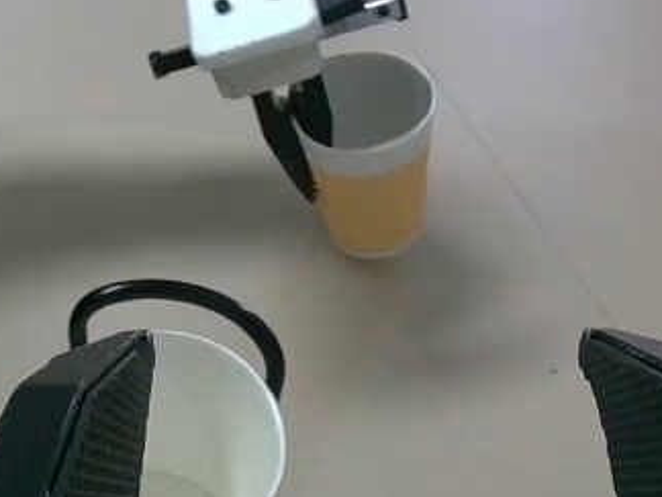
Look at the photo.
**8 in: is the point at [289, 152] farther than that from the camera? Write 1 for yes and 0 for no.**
1

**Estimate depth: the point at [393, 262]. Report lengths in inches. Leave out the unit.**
17.2

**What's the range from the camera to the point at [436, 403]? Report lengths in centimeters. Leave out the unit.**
38.4

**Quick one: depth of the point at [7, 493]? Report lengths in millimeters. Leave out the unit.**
65

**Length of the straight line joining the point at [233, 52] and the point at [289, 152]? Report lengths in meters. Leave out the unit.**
0.109

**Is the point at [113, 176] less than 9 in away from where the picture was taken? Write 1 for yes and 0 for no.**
0

